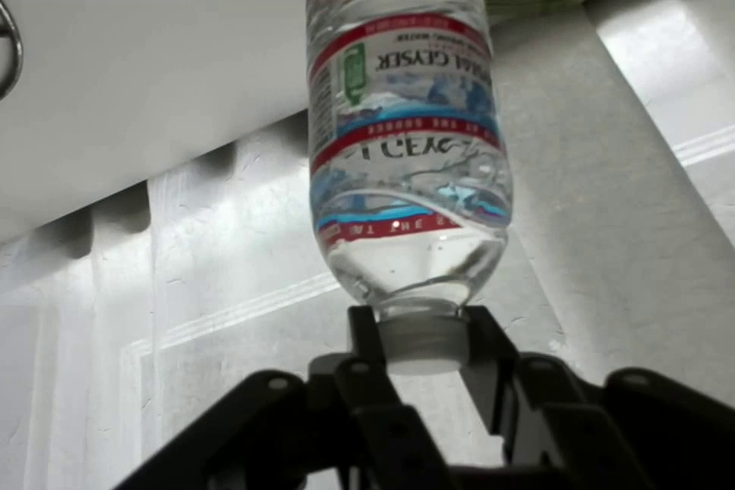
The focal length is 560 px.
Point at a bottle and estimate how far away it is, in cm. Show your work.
Location: (408, 164)
Edges: (311, 188), (511, 183)
Size in the image = √((511 - 311)² + (188 - 183)²) = 200 px
True size ≈ 5.8 cm
Depth = focal length × true size / size in the image = 560 × 5.8 / 200 = 16.2 cm
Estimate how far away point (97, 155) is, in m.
0.414
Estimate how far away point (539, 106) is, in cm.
33.3
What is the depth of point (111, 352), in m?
0.424
